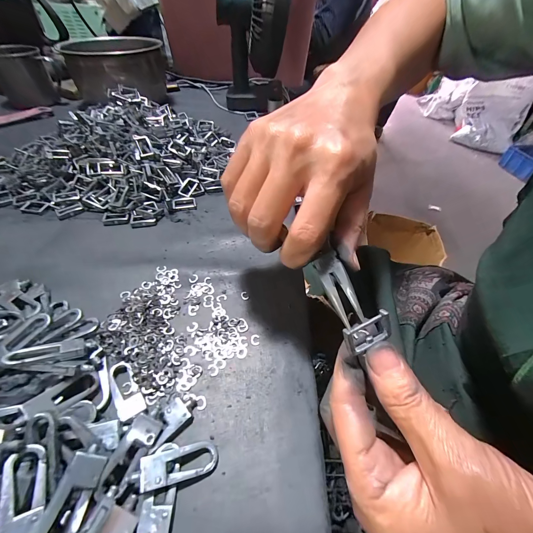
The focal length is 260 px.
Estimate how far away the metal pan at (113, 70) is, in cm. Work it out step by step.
Edges: (66, 69), (166, 68)
Actual span ≈ 18.0 cm
Span in the image = √((166 − 66)² + (69 − 68)²) = 100 px
Depth = focal length × actual span ÷ span in the image = 260 × 18.0 ÷ 100 = 46.8 cm
